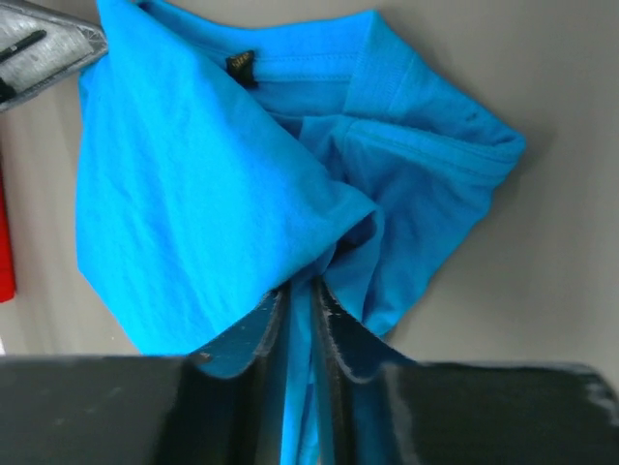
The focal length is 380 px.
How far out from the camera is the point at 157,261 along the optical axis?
22.6cm

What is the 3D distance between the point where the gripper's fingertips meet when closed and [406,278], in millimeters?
42

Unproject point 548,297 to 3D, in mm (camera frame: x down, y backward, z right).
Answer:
(22, -131, 84)

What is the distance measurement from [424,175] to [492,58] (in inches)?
1.73

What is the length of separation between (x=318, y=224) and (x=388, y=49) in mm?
69

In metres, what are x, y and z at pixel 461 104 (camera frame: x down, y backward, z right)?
(-0.045, -0.128, 0.052)

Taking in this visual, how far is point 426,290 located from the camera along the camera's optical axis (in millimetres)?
158

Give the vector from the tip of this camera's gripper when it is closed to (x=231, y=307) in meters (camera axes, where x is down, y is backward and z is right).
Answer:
(0.013, -0.026, -0.032)

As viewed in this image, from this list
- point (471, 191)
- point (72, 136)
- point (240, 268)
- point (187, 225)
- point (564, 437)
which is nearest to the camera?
point (564, 437)

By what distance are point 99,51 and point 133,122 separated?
0.060 metres

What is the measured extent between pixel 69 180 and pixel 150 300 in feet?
0.604

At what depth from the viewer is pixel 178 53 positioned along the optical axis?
0.179 m

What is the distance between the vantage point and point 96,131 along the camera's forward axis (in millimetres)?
244

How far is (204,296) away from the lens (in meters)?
0.197

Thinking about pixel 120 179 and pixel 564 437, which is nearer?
pixel 564 437

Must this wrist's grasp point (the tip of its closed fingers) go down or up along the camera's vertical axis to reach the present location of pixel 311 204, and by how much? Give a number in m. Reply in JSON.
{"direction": "up", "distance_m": 0.031}

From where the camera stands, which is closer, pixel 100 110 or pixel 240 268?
pixel 240 268

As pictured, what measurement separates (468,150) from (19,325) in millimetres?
675

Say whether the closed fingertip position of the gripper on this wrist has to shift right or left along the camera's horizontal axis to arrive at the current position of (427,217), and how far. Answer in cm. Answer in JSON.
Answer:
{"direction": "right", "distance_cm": 4.8}

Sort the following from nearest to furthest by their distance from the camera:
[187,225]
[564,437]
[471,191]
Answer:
[564,437], [471,191], [187,225]

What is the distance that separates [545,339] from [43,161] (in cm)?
43.1

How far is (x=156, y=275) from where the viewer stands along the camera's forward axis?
228mm

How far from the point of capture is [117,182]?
23.7 centimetres

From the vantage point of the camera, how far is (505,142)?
12.3 centimetres

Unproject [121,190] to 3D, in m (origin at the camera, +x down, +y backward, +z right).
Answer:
(-0.028, -0.236, -0.118)

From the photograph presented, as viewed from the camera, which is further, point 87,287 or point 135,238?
point 87,287

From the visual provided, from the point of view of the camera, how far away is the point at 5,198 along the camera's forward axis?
46.2 centimetres
